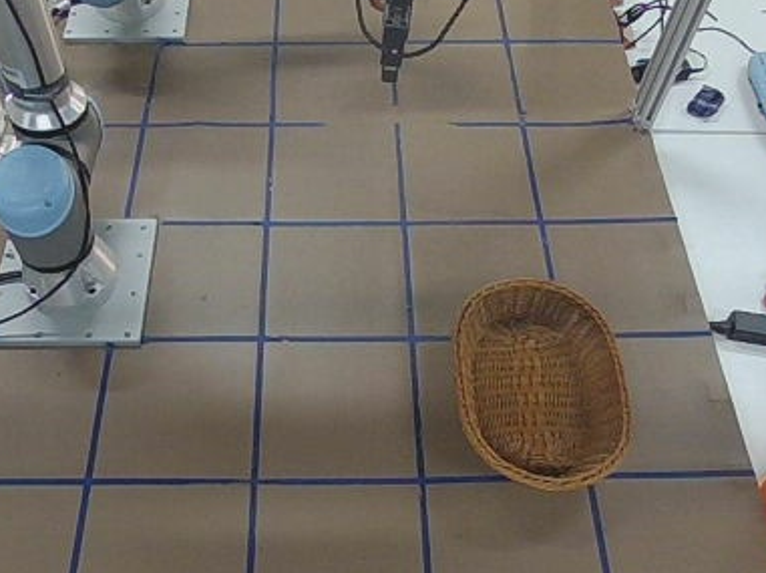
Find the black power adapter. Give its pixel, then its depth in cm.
(742, 322), 126.2 cm
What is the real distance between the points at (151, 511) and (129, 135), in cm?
75.5
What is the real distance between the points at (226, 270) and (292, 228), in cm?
14.2
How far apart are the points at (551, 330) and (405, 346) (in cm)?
23.2
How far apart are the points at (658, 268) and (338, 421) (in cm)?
61.2
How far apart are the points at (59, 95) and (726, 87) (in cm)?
136.2
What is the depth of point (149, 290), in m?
1.226
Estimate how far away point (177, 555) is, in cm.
101.5
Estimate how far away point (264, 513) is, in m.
1.040
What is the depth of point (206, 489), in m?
1.058
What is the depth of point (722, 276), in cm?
133.9
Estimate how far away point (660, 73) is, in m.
1.299
